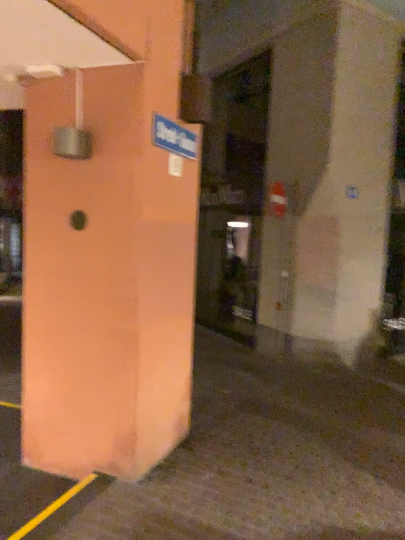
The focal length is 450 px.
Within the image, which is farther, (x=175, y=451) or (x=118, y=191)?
(x=175, y=451)

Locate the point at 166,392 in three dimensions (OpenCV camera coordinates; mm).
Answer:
(-262, 960, 3381)

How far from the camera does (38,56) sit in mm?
2805

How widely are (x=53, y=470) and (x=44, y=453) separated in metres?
0.14

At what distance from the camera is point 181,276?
3.49 metres

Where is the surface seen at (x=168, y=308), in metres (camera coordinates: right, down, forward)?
(-0.24, 0.32, 3.31)

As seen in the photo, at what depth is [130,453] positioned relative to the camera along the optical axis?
3080mm

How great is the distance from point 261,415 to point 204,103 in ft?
9.75

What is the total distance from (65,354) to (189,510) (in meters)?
1.33

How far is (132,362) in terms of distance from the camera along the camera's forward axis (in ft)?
9.87

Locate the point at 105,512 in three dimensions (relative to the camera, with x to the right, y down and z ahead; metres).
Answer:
(-0.57, 1.47, 2.67)

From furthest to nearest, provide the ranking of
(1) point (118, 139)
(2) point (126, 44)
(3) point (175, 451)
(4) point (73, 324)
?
(3) point (175, 451), (4) point (73, 324), (1) point (118, 139), (2) point (126, 44)

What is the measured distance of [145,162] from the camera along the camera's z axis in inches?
115

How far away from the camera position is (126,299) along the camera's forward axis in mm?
2986

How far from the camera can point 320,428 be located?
429cm

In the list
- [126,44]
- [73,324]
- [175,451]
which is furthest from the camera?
[175,451]

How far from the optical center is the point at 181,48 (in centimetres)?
307

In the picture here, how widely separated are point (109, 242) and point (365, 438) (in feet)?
9.77

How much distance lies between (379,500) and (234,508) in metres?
1.09

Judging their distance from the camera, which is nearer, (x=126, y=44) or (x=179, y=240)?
(x=126, y=44)

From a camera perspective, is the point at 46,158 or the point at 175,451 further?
the point at 175,451

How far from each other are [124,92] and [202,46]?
2.96ft

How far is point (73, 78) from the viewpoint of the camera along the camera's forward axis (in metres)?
3.03
